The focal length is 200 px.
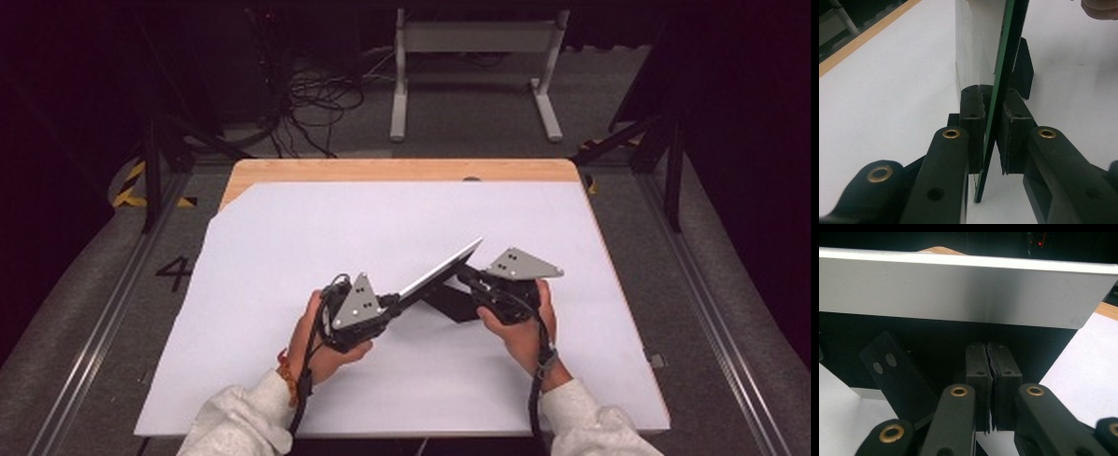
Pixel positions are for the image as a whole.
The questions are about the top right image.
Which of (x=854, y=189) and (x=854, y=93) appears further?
(x=854, y=93)

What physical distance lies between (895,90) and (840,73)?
13.1cm

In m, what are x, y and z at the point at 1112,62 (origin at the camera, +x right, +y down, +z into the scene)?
(0.171, -0.059, 0.233)

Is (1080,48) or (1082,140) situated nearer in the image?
(1082,140)

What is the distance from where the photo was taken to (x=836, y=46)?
165.2 centimetres

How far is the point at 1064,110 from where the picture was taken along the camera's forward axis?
20.4 centimetres

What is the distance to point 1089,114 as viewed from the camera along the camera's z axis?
0.640 ft

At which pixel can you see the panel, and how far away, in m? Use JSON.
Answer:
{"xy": [997, 93], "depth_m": 0.082}

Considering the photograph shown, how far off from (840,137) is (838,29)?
5.451ft

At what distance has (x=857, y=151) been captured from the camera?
8.96 inches

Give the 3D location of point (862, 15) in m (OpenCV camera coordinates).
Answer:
(-0.906, -0.828, 1.754)

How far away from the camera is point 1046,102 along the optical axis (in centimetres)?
21.6

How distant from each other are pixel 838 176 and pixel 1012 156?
0.203 m

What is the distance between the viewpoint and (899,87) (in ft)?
0.943

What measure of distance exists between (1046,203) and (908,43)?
0.356 m

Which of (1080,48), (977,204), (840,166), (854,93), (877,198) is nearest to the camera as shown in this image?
(877,198)

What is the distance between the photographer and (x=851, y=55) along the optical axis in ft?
1.237

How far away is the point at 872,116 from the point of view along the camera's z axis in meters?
0.260
